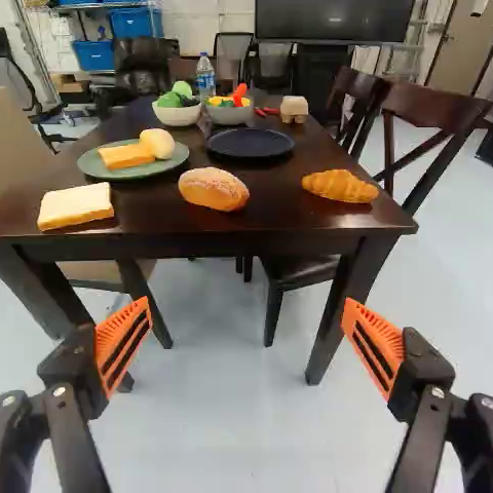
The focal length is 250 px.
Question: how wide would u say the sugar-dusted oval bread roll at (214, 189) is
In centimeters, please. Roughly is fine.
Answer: Approx. 7 cm.

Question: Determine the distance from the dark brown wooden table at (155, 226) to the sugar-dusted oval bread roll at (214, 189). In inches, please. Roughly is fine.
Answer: Approx. 4 in.

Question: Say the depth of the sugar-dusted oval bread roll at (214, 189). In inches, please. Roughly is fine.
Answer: Approx. 16 in.

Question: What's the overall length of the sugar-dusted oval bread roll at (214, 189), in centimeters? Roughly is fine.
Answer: Approx. 13 cm.

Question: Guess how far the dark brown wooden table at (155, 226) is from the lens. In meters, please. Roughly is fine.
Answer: Approx. 0.40 m.

